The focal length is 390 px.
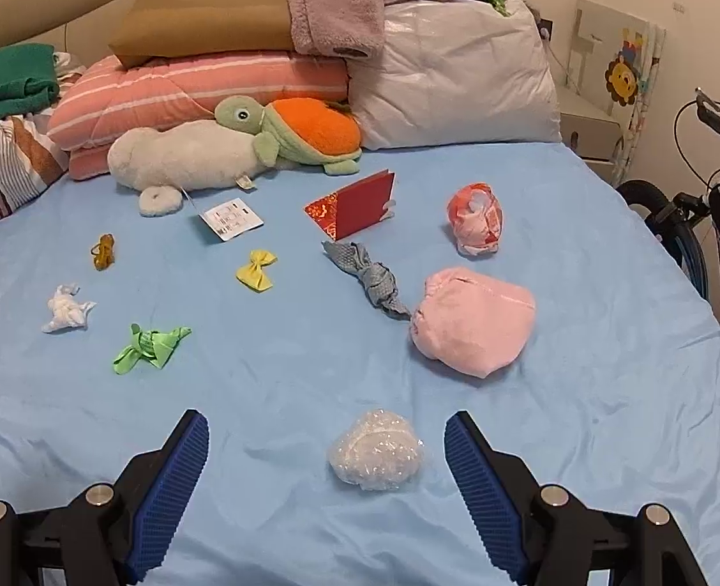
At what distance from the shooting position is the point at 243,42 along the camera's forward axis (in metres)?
0.581

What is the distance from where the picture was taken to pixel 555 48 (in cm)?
120.5

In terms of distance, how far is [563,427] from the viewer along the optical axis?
0.337m

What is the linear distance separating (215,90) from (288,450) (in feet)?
1.994

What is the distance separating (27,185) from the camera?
0.613 meters

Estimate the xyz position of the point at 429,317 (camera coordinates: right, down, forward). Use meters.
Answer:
(0.066, 0.023, 0.365)

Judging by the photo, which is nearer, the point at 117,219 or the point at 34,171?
the point at 117,219

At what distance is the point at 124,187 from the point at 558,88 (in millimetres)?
1482

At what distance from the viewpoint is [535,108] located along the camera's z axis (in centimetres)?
70.3

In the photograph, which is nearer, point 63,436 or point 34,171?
point 63,436

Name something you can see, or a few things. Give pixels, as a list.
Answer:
- clear crinkled plastic ball [376,449]

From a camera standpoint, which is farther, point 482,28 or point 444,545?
point 482,28

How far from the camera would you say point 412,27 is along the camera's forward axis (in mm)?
583

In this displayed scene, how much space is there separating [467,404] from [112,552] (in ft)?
1.131

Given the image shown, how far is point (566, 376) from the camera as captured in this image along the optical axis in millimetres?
379

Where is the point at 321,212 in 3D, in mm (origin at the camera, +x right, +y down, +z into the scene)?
(-54, -115, 554)

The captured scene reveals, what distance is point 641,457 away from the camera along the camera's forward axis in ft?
1.002

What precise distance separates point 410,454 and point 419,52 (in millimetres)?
643
